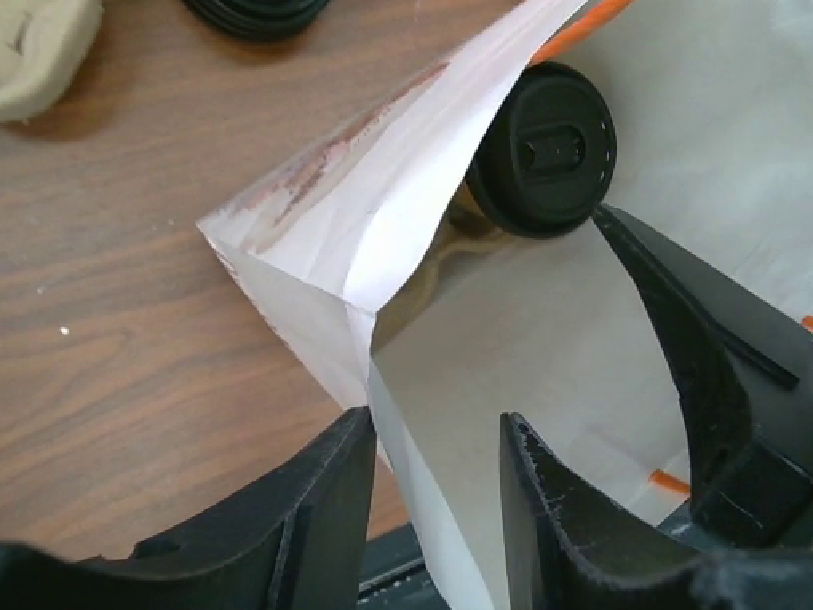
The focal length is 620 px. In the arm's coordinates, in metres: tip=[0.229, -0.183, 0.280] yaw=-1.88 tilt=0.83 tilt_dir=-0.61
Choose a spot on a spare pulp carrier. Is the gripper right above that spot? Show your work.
Spare pulp carrier: pixel (15, 19)
Where the gripper would land: (320, 334)
Offset right in the picture: about -0.156 m
Offset up in the picture: about 0.166 m
Picture right, in the arm's axes = (cos(yaw), sin(yaw)) = (cos(-1.88), sin(-1.88)) = (-0.304, -0.953)
Picture up, in the arm's axes = (-sin(yaw), cos(yaw)) = (0.953, -0.304)
Move = offset right * picture right + offset up * picture up = -0.156 * (-0.304, -0.953) + 0.166 * (0.953, -0.304) = (0.206, 0.098) m
Target = tip + move = (0.229, -0.183) + (0.206, 0.098) = (0.435, -0.085) m
Length of the move = sqrt(0.206^2 + 0.098^2) = 0.228 m
Lined up (within 0.02 m)? 0.228 >= 0.02, so no
